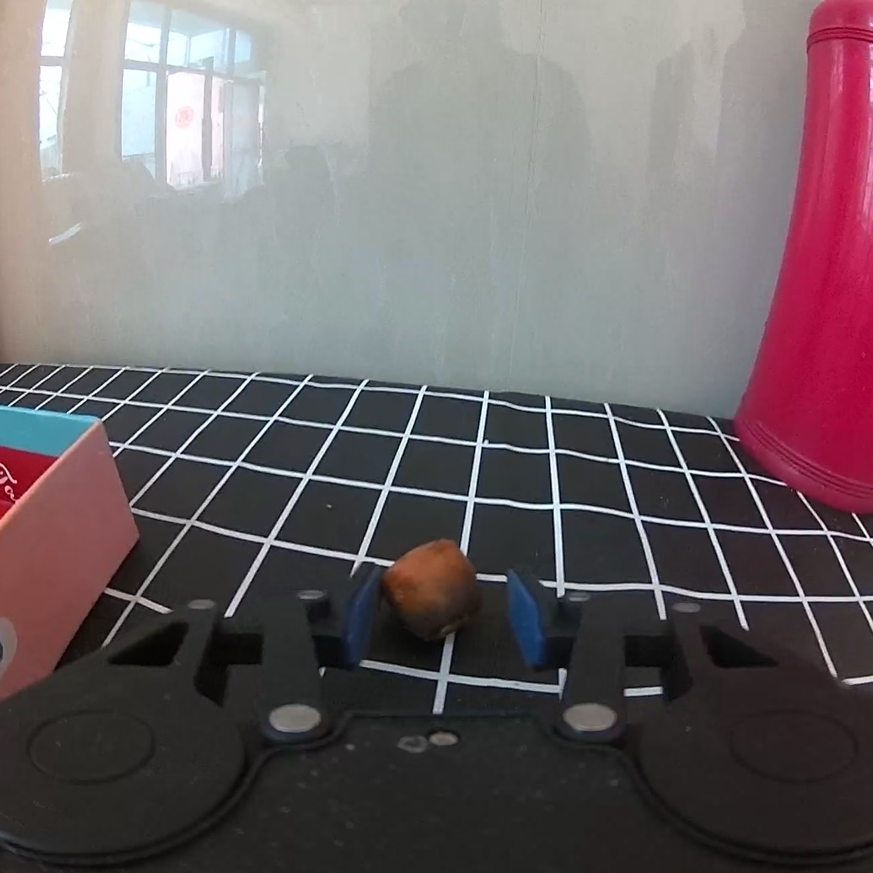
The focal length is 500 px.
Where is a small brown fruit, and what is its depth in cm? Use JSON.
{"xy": [434, 598], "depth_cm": 14.7}
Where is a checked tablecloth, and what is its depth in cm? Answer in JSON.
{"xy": [591, 470], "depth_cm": 25.0}
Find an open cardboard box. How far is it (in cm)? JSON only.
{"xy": [20, 538], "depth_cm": 10.9}
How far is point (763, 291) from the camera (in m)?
0.29
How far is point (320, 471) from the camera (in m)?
0.24
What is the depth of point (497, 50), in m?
0.23
